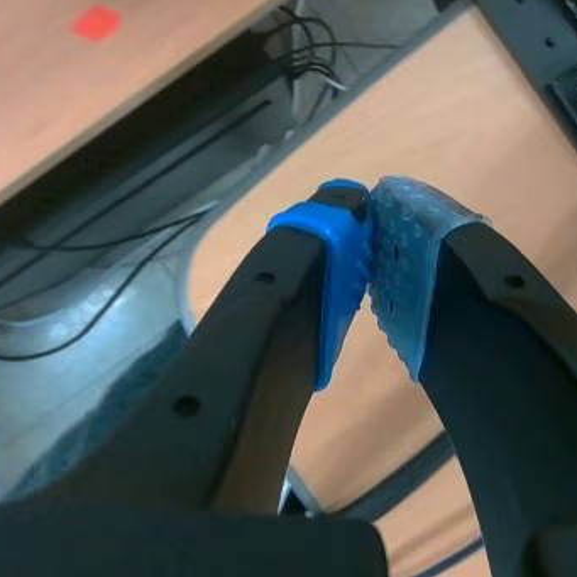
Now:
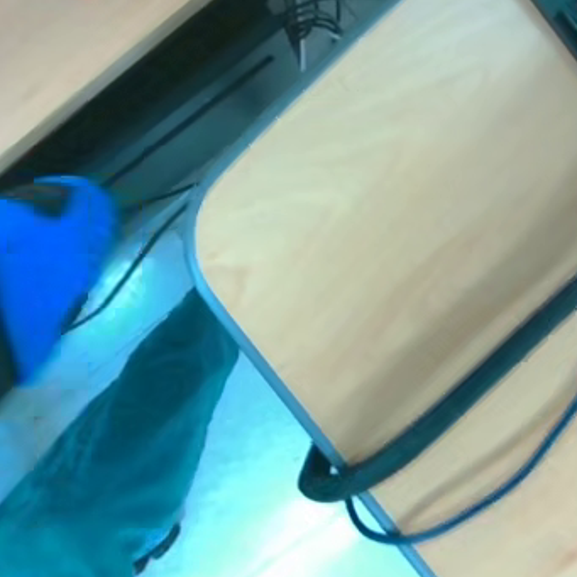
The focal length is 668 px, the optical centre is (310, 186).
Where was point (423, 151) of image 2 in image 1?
hidden
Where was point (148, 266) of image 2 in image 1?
[130, 295]
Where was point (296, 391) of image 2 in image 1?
hidden
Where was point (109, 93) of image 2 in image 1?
[108, 129]
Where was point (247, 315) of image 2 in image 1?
hidden
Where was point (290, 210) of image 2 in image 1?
hidden
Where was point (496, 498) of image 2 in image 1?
[468, 552]
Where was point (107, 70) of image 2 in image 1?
[112, 112]
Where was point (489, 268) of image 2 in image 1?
hidden
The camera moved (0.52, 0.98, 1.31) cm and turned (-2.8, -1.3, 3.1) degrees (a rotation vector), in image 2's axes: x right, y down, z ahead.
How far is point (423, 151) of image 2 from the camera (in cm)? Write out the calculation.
Match in image 1: hidden, so can't triangulate
Depth ≈ 37.1 cm
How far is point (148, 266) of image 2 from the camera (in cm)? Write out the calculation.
Match in image 1: (130, 295)
Lens distortion: small
With the camera's turn undone = (130, 295) rotated by (2.8, 1.3, -3.1) degrees = (153, 270)
Parallax in x = 153 - 148 = 5 px, too small to triangulate
Depth ≈ 115.2 cm
